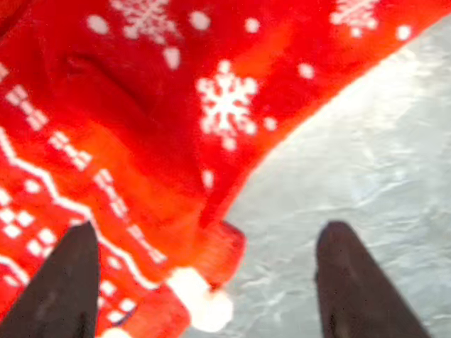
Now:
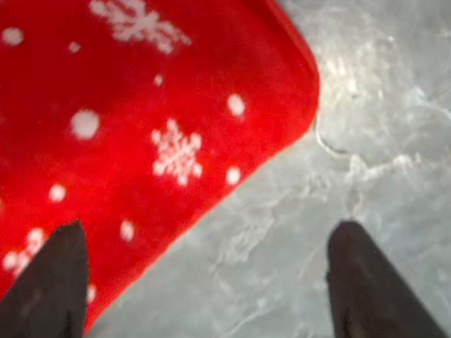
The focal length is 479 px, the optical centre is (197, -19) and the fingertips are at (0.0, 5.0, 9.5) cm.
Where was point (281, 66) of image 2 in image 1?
out of view
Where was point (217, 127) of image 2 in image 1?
out of view
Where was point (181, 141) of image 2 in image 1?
out of view
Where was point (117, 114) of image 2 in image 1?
out of view
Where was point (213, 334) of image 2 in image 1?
[350, 201]
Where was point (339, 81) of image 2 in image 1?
out of view
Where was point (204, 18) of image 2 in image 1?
out of view
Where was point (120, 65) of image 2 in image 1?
out of view
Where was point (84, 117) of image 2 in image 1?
out of view
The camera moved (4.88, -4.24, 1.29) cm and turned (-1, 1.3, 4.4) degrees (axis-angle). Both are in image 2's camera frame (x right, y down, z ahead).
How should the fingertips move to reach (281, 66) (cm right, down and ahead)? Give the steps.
Match in image 1: out of view, so can't triangulate
Depth ≈ 12.0 cm
Right of the camera = (x − centre x) × depth / focal length = (281 − 197) × 12.0 / 479 = 2.1 cm
Down from the camera = (y − centre y) × depth / focal length = (66 − (-19)) × 12.0 / 479 = 2.1 cm
From the fingertips = (right, down, depth) − fingertips = (2.1, 2.1, 12.0) − (0.0, 5.0, 9.5) = (2.1, -2.9, 2.5) cm
Is that point where the fingertips would close? no
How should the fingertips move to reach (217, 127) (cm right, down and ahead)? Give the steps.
Match in image 1: out of view, so can't triangulate
Depth ≈ 11.9 cm
Right of the camera ≈ 0.5 cm
Down from the camera ≈ 3.4 cm
From the fingertips = (right, down, depth) − fingertips = (0.5, 3.4, 11.9) − (0.0, 5.0, 9.5) = (0.5, -1.6, 2.4) cm
Is that point where the fingertips would close? no
